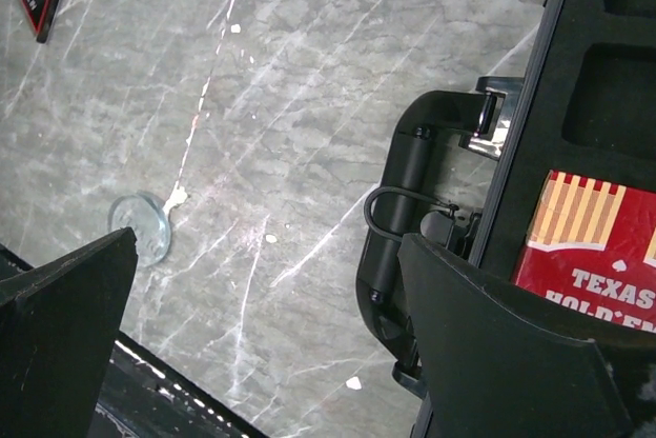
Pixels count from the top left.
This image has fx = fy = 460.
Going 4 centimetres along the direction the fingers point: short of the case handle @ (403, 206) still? Yes.
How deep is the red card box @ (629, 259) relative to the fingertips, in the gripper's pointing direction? That'd be 0.8 centimetres.
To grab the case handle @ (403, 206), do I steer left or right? Right, as far as I can tell.
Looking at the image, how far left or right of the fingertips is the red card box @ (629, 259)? 13.8 centimetres right, approximately.
